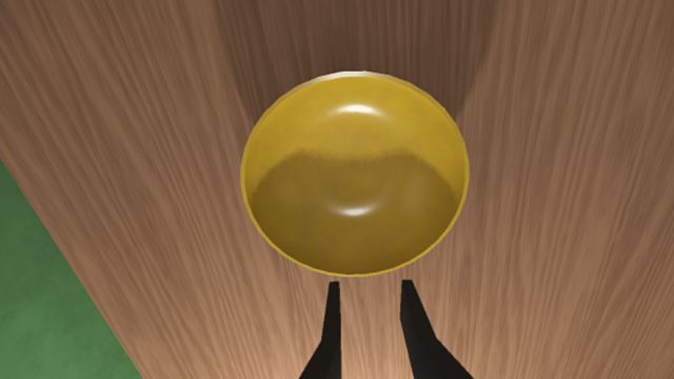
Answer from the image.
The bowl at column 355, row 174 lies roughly 168 millimeters from the fingertips.
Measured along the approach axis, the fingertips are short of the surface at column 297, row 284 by 181 millimeters.
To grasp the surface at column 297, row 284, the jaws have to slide left.
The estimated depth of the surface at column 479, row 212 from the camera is 309 millimeters.
